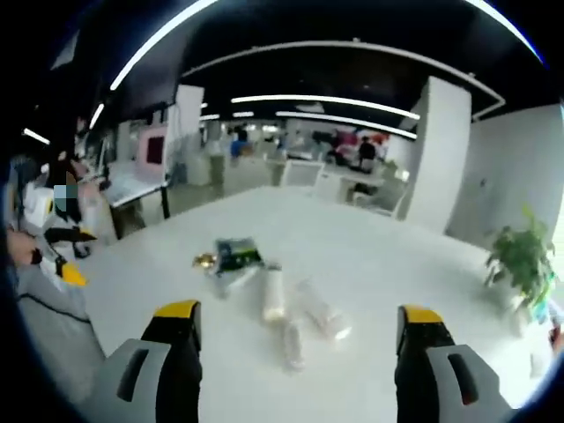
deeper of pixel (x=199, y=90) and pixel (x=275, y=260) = pixel (x=199, y=90)
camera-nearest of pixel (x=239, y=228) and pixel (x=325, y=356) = pixel (x=325, y=356)
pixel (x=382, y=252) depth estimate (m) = 0.608
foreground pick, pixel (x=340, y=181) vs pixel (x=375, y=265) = pixel (x=375, y=265)
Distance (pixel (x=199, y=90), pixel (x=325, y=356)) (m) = 5.395
